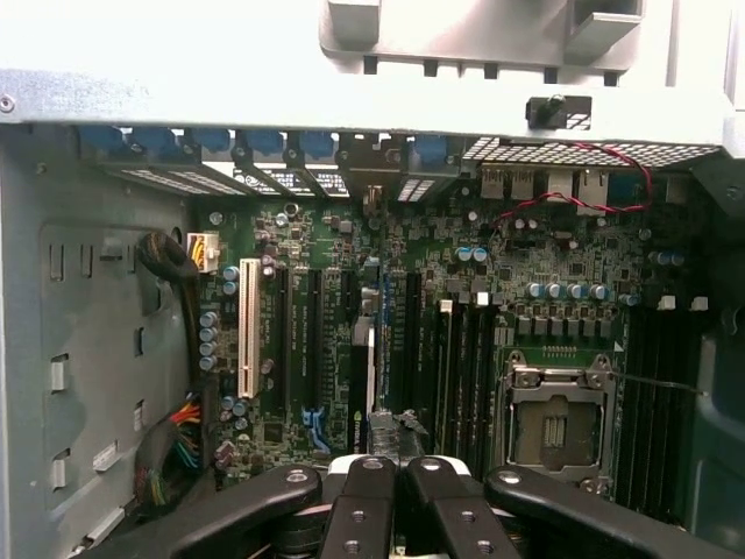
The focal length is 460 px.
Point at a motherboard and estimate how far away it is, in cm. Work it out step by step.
Pixel: (456, 315)
Edges: (201, 328), (628, 338)
Size in pixels = √((628 − 201)² + (338 − 328)²) = 427 px
Physical size ≈ 27.2 cm
Depth = focal length × physical size ÷ size in pixels = 460 × 27.2 ÷ 427 = 29.3 cm
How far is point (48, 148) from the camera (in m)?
0.163
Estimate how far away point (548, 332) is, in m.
0.290
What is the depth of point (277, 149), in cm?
17.3
